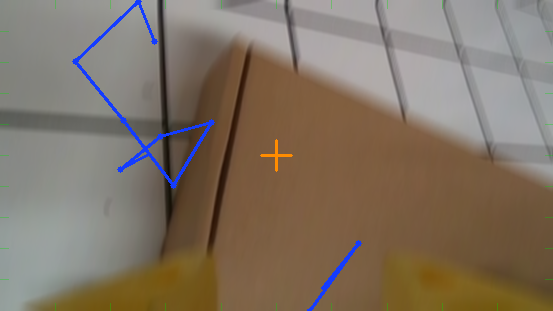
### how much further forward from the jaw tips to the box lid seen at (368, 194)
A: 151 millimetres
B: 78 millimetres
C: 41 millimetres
A

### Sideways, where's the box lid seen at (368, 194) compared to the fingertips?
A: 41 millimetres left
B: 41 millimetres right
B

